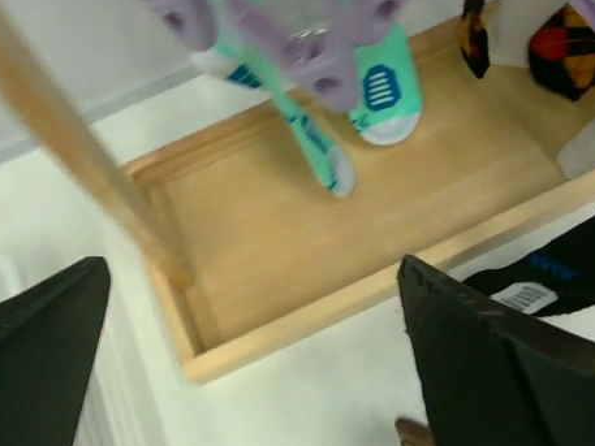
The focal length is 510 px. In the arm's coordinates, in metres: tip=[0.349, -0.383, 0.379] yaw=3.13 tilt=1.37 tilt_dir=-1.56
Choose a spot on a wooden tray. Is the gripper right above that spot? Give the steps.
Wooden tray: pixel (369, 288)
Going straight down, the gripper lands at: (304, 409)
Offset right in the image ≈ 0.063 m
Offset up in the image ≈ 0.094 m
Image right, in the arm's axes = (cos(yaw), sin(yaw)) = (cos(3.13), sin(3.13)) = (-1.000, 0.012)
Image up, in the arm's axes = (-sin(yaw), cos(yaw)) = (-0.012, -1.000)
Move = offset right × image right + offset up × image up = 0.063 × (-1.000, 0.012) + 0.094 × (-0.012, -1.000) = (-0.064, -0.093) m
Target = tip + move = (0.349, -0.383) + (-0.064, -0.093) = (0.285, -0.476) m
Distance to move = √((-0.064)² + (-0.093)²) = 0.113 m
Lined up (within 0.02 m)? 0.113 ≥ 0.02, so no
